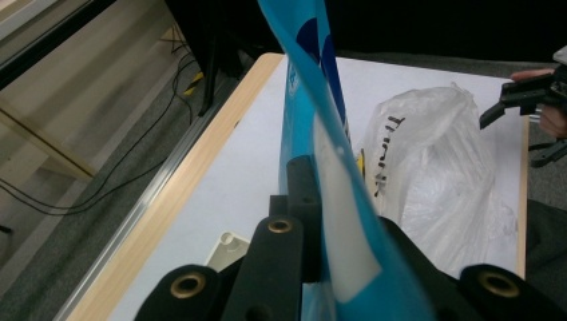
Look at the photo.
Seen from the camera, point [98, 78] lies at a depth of 144.7 cm.
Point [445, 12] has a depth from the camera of 125.9 cm.
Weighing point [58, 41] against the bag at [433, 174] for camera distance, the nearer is the bag at [433, 174].
